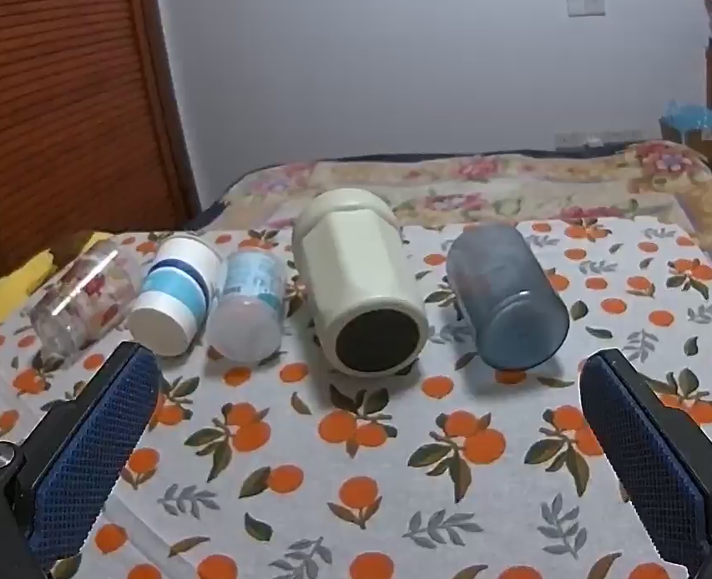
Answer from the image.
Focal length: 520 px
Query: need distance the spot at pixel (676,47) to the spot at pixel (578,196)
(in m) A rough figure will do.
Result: Roughly 1.3 m.
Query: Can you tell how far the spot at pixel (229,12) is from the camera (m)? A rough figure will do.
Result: 2.1 m, roughly.
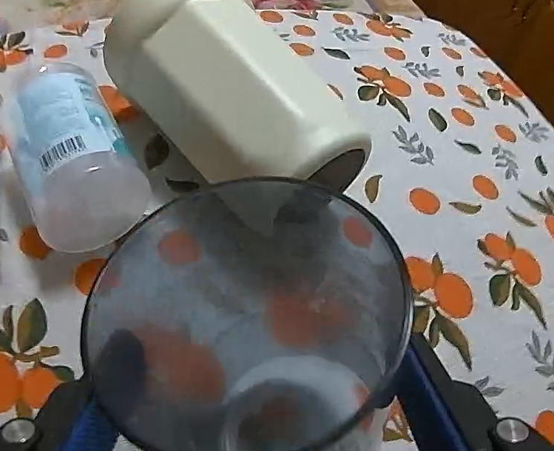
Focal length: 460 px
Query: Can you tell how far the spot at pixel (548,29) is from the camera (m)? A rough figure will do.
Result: 1.2 m, roughly.
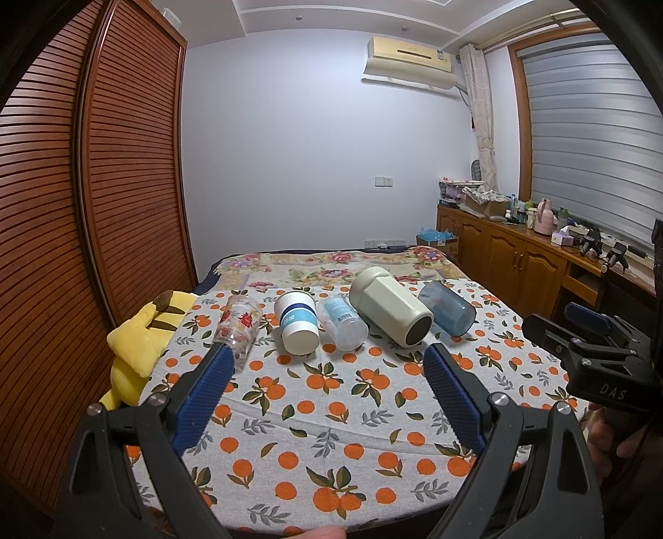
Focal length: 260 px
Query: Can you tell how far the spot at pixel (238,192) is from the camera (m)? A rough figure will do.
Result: 2.1 m, roughly.
